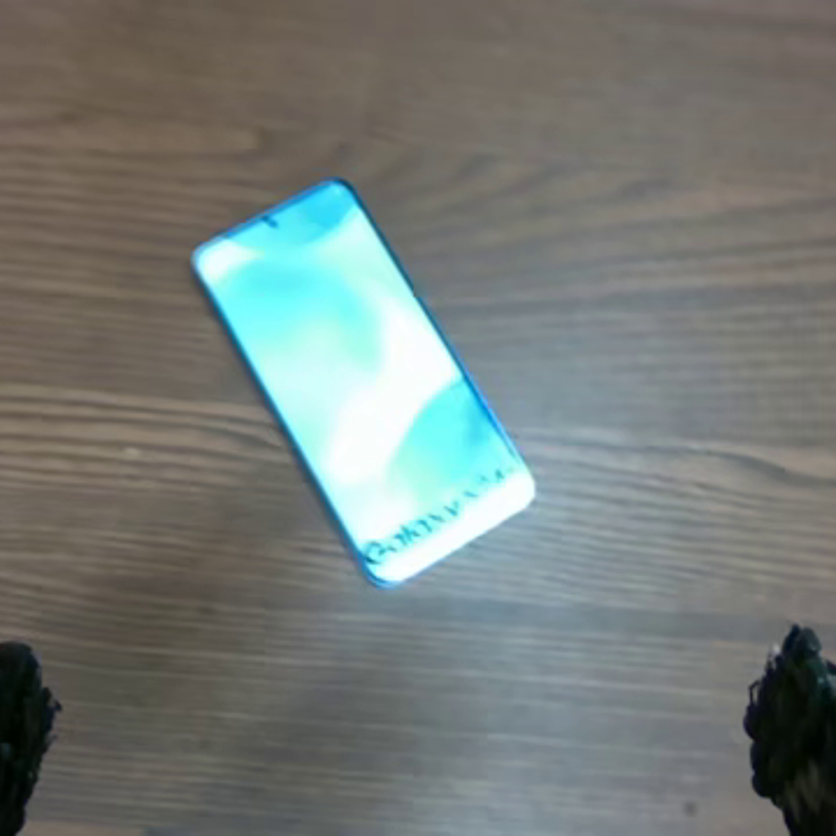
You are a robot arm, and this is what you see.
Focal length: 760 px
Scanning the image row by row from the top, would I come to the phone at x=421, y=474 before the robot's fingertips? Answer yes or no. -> yes
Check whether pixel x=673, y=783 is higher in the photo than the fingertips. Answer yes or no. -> no
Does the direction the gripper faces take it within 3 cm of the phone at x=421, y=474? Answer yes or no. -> no
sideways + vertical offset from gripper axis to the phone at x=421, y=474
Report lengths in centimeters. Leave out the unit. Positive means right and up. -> (0.3, -7.9)
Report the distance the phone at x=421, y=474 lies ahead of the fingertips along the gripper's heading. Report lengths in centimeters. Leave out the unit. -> 18.7
